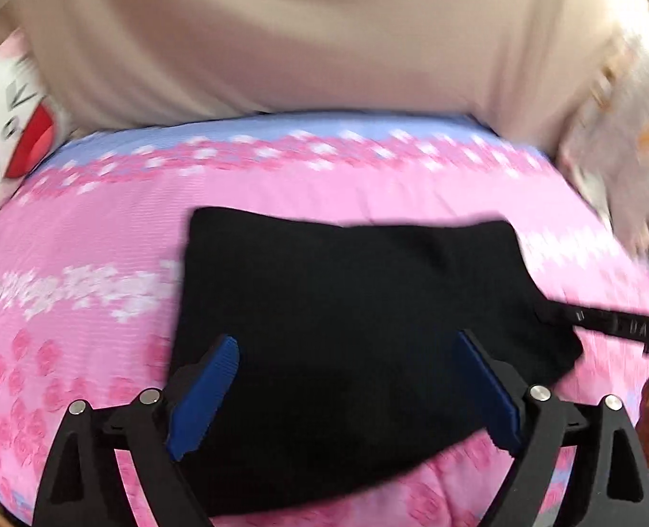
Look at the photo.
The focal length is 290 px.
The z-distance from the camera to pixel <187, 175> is 373mm.
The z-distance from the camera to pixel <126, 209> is 317mm.
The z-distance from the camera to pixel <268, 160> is 412mm.
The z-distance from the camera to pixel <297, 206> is 341mm.
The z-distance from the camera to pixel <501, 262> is 220mm.
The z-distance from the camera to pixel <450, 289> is 212mm.
